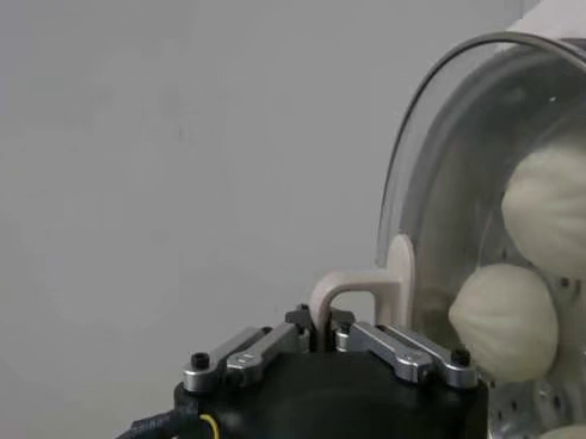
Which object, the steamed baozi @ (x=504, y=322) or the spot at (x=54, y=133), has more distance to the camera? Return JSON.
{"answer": "spot at (x=54, y=133)"}
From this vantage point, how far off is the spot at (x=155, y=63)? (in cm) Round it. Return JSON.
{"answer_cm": 50}
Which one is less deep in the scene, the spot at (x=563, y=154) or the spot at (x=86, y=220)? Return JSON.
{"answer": "spot at (x=563, y=154)"}
